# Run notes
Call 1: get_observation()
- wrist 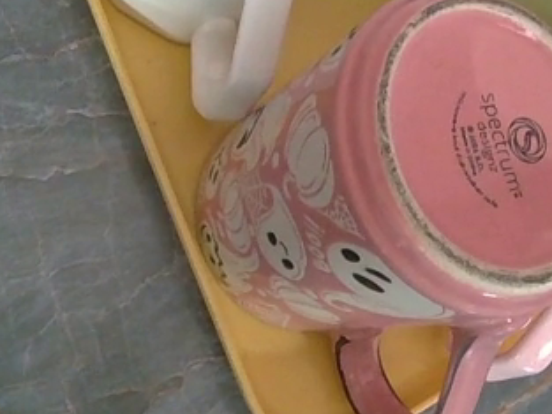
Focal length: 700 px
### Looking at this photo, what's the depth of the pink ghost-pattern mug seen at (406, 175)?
153 millimetres

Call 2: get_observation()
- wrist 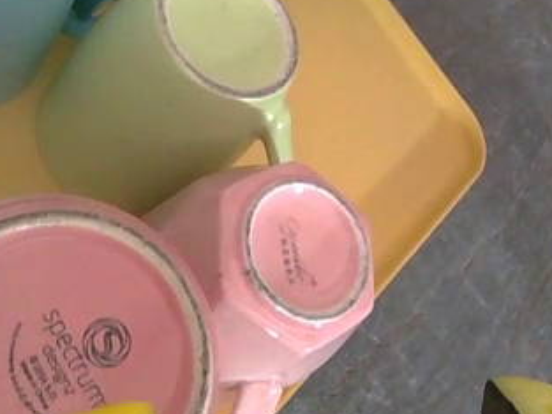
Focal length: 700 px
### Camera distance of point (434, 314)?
396 millimetres

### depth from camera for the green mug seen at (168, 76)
232 millimetres

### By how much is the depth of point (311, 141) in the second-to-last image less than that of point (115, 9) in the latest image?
80 millimetres

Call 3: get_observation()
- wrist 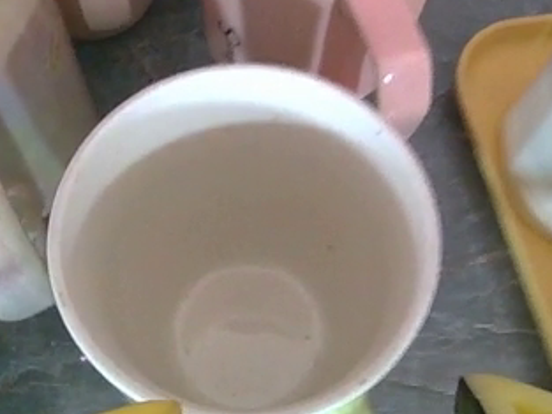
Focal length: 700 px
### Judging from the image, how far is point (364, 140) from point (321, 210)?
38 millimetres

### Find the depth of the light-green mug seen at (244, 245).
231 millimetres

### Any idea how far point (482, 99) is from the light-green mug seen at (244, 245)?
121 millimetres

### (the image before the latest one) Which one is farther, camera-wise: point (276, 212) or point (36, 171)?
point (36, 171)

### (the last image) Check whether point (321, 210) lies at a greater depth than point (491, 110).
no

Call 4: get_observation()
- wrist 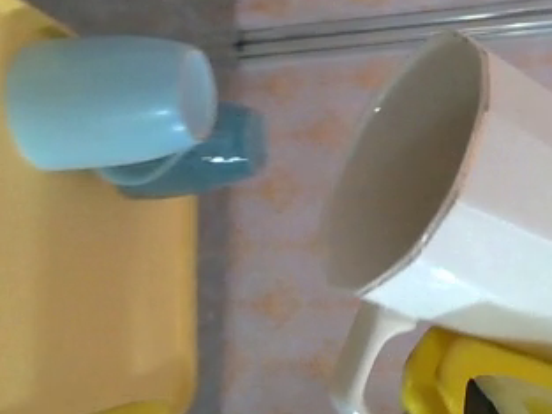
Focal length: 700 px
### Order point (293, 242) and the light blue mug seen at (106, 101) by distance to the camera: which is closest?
the light blue mug seen at (106, 101)

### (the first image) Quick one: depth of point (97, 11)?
246 millimetres

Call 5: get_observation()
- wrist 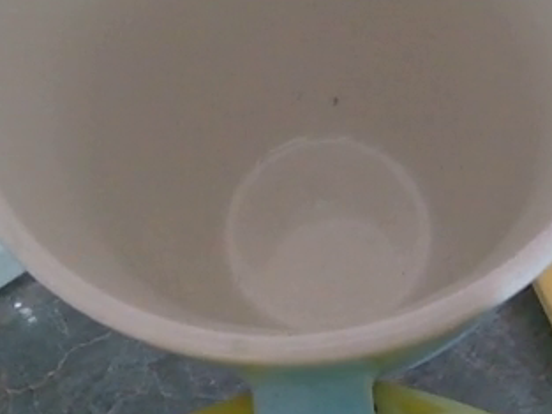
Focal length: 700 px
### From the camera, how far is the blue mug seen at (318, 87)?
137 millimetres

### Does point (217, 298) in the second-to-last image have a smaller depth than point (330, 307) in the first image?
no

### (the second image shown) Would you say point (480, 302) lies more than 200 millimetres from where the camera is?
yes

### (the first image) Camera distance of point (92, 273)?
241 millimetres

